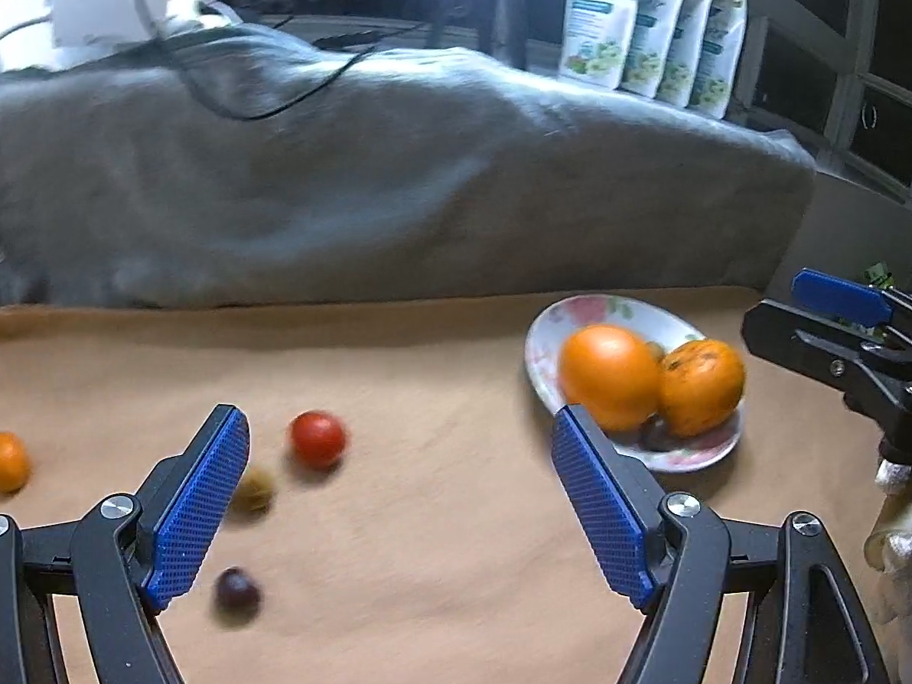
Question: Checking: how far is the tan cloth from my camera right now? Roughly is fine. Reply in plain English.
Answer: The depth at the tan cloth is 17 cm.

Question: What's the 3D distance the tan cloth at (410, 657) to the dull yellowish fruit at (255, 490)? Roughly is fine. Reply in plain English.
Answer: Straight-line distance, the tan cloth to the dull yellowish fruit: 11 cm.

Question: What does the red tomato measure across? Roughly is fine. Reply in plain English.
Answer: For the red tomato, the width is 3 cm.

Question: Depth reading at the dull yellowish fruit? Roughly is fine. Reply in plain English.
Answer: The dull yellowish fruit appears at a camera distance of 22 cm.

